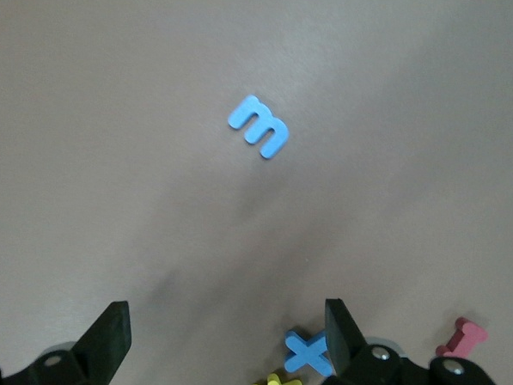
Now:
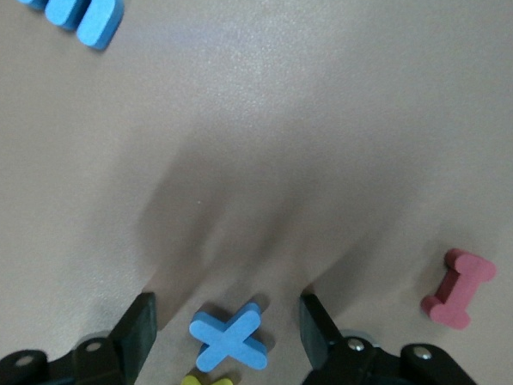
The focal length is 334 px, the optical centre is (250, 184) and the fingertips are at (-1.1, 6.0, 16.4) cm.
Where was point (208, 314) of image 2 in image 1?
[296, 334]
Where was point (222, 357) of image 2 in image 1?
[302, 364]
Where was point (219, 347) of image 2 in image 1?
[302, 356]
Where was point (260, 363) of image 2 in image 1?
[327, 372]
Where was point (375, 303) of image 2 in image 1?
[406, 344]
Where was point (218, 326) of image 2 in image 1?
[304, 342]
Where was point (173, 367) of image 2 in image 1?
[264, 365]
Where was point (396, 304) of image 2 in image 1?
[419, 348]
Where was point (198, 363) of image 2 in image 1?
[286, 365]
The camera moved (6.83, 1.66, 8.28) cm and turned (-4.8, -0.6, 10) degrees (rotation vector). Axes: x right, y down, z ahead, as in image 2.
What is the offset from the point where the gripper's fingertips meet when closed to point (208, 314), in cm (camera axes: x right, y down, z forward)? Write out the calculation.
Match in image 1: (296, 334)
Lens distortion: small
With the camera's turn undone = (296, 334) rotated by (4.8, 0.6, -10) degrees = (320, 292)
Disparity in x = 320 - 208 = 112 px
Pixels from centre = 320 - 250 = 70 px
Depth = (focal length · move right - pixels from centre · move ahead) / disparity = (334 · 6.83 - 70 · 8.28) / 112 = (2281.22 - 579.6) / 112 = 1701.62 / 112 = 15.2 cm
Right of the camera = (x - centre x) · depth / focal length = (208 - 250) · 15.2 / 334 = -1.9 cm
Down from the camera = (y - centre y) · depth / focal length = (314 - 184) · 15.2 / 334 = 5.9 cm
From the fingertips = (right, down, depth) - fingertips = (-1.9, 5.9, 15.2) - (-1.1, 6.0, 16.4) = (-0.8, -0.1, -1.2) cm
Would closing now pinch that exact spot? yes
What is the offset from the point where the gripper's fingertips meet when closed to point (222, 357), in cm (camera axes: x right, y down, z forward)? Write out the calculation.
Match in image 1: (302, 364)
Lens distortion: small
With the camera's turn undone = (302, 364) rotated by (4.8, 0.6, -10) degrees = (330, 318)
Disparity in x = 330 - 222 = 108 px
Pixels from centre = 330 - 250 = 80 px
Depth = (focal length · move right - pixels from centre · move ahead) / disparity = (334 · 6.83 - 80 · 8.28) / 108 = (2281.22 - 662.4) / 108 = 1618.82 / 108 = 15.0 cm
Right of the camera = (x - centre x) · depth / focal length = (222 - 250) · 15.0 / 334 = -1.3 cm
Down from the camera = (y - centre y) · depth / focal length = (357 - 184) · 15.0 / 334 = 7.8 cm
From the fingertips = (right, down, depth) - fingertips = (-1.3, 7.8, 15.0) - (-1.1, 6.0, 16.4) = (-0.2, 1.8, -1.4) cm
Would closing now pinch that exact spot? maybe
